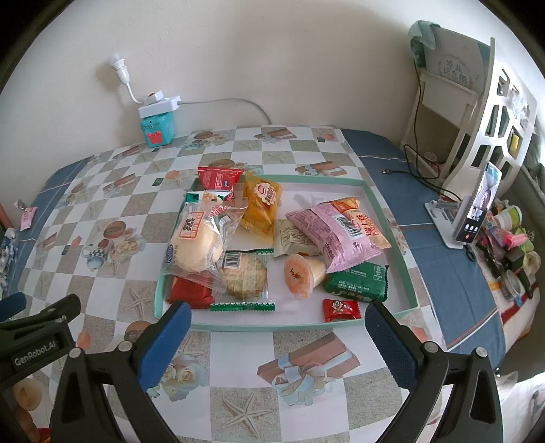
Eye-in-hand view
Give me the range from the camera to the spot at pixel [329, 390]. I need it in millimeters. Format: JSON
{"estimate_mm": 165}

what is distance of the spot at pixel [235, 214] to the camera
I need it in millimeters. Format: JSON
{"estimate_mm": 225}

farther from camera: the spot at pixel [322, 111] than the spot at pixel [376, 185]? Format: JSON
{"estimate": true}

